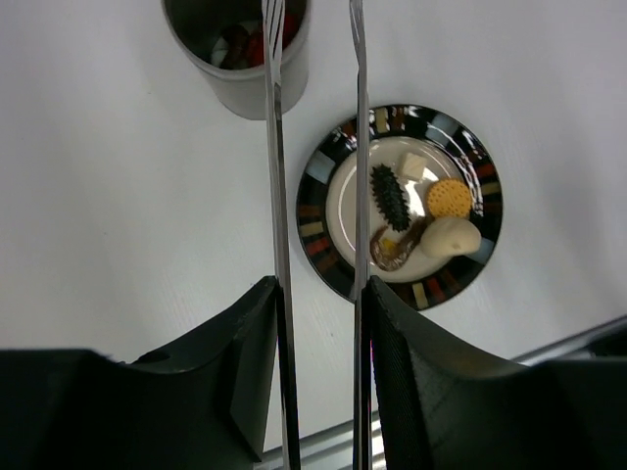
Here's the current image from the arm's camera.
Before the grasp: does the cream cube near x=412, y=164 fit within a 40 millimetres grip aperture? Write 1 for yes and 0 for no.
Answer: 1
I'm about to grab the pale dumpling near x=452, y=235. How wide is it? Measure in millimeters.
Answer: 40 millimetres
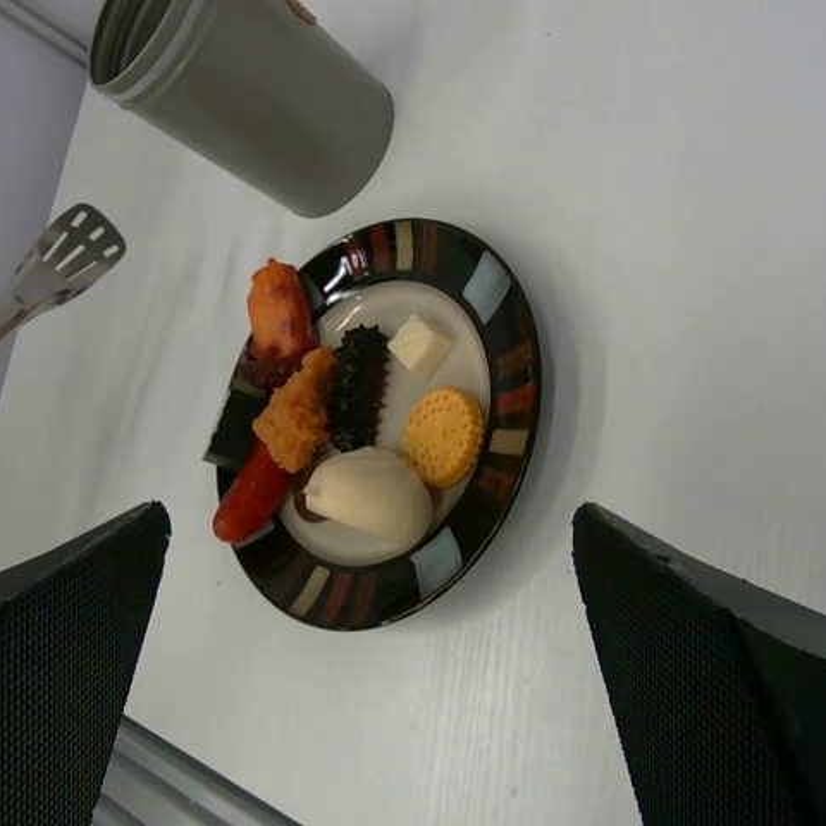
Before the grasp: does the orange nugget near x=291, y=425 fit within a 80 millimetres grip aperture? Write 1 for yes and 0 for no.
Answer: 1
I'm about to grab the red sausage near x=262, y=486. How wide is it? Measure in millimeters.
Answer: 27 millimetres
